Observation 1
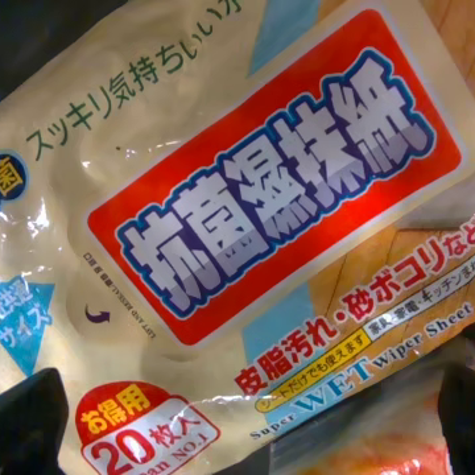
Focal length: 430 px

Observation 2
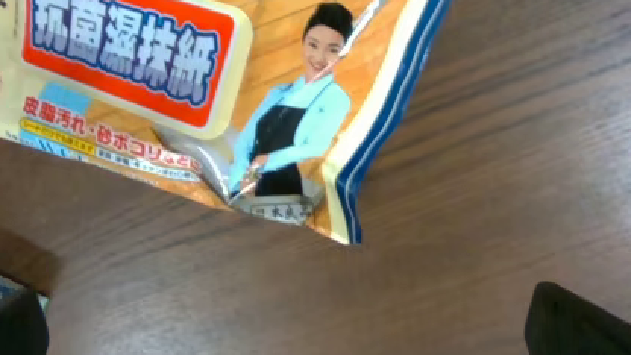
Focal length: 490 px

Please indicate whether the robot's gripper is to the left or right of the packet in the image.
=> Right.
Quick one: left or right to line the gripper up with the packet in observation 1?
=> Left.
